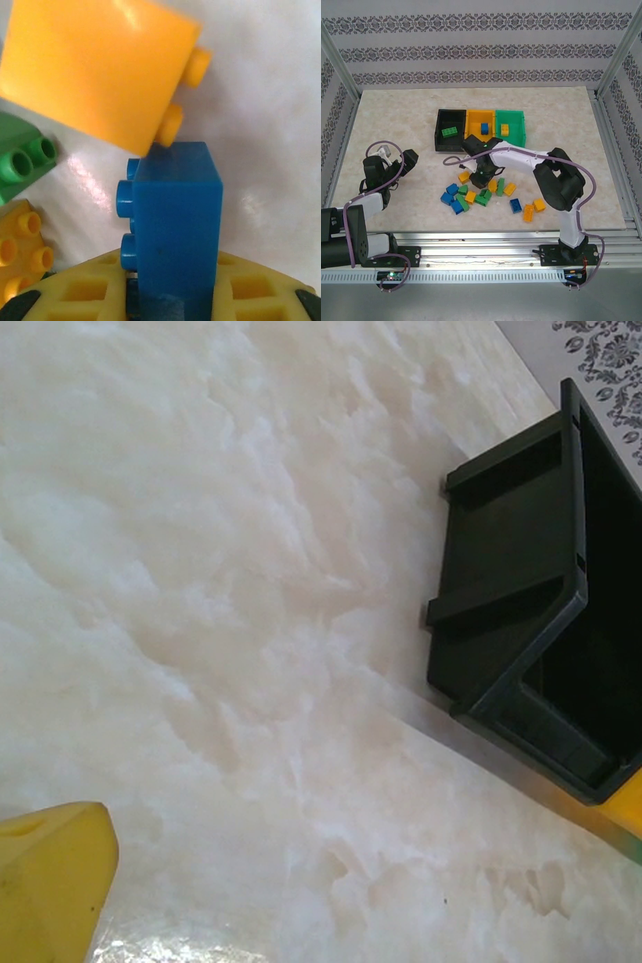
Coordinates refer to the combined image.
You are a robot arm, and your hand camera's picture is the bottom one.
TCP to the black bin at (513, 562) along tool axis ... 0.162 metres
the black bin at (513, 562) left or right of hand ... right
